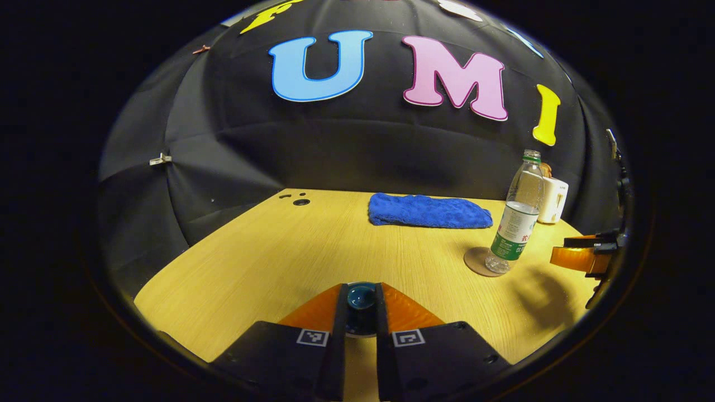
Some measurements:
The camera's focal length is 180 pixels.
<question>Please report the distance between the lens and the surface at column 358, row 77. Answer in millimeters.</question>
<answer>382 millimeters</answer>
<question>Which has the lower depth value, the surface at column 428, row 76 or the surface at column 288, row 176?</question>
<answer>the surface at column 428, row 76</answer>
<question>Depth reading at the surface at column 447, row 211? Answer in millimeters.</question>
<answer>434 millimeters</answer>
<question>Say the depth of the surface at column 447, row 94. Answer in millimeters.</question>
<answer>379 millimeters</answer>
